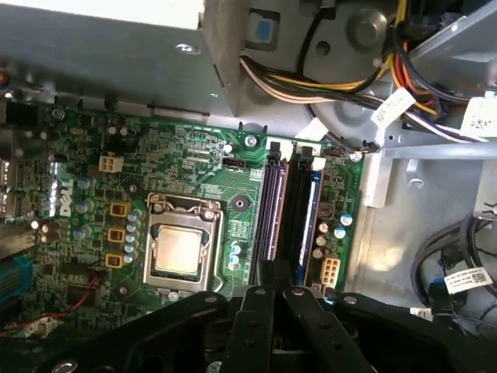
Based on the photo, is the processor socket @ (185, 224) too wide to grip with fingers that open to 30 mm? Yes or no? Yes
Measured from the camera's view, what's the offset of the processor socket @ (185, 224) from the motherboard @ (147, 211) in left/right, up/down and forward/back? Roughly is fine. Right 26 mm; down 9 mm; back 2 mm
